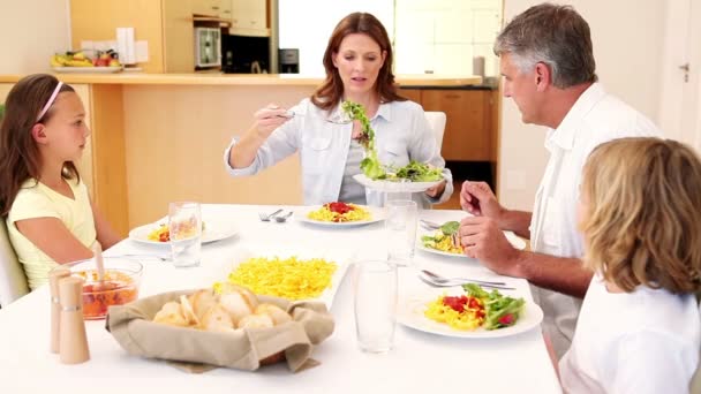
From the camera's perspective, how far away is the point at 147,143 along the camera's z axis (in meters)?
4.42

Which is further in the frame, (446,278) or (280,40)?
(280,40)

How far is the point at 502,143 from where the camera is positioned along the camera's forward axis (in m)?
4.89

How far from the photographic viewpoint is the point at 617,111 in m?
1.82

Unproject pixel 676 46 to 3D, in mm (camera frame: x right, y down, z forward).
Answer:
(1922, -888, 4453)

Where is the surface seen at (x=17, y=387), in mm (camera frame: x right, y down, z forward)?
(-482, 276, 1094)

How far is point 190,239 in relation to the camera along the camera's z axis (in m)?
1.69

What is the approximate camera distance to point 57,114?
83.8 inches

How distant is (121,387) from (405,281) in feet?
2.27

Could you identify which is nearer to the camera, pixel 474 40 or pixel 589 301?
pixel 589 301

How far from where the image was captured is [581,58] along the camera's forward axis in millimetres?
1921

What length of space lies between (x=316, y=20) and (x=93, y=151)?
16.5ft

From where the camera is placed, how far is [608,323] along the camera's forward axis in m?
1.26

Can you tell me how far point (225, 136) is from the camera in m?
4.36

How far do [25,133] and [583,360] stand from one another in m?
1.57

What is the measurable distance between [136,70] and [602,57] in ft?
10.2

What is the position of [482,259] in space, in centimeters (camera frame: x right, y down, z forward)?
(29, 14, 167)

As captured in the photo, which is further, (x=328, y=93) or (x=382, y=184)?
(x=328, y=93)

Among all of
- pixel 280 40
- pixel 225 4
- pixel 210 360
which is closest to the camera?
pixel 210 360

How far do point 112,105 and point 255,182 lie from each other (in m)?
0.91

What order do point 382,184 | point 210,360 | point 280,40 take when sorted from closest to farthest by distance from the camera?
point 210,360
point 382,184
point 280,40

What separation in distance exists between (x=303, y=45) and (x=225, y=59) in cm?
162

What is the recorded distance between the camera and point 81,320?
3.82 feet
